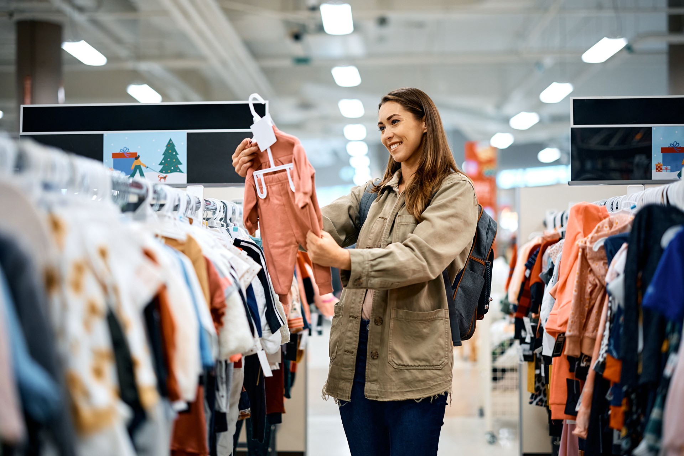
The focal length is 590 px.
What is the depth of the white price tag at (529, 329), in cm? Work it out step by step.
Endpoints: (527, 316), (529, 342)
Real span ≈ 16.7 cm
Span in the image = √((529 − 527)² + (342 − 316)²) = 26 px
Distance = focal length × real span / span in the image = 590 × 16.7 / 26 = 379.0 cm
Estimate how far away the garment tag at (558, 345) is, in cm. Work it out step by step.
Endpoints: (562, 332), (556, 356)
Real span ≈ 11.3 cm
Span in the image = √((562 − 556)² + (356 − 332)²) = 25 px
Distance = focal length × real span / span in the image = 590 × 11.3 / 25 = 266.7 cm
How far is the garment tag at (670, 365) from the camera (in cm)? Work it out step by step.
Endpoints: (675, 353), (666, 378)
Real span ≈ 6.9 cm
Span in the image = √((675 − 666)² + (378 − 353)²) = 27 px
Distance = focal length × real span / span in the image = 590 × 6.9 / 27 = 150.8 cm
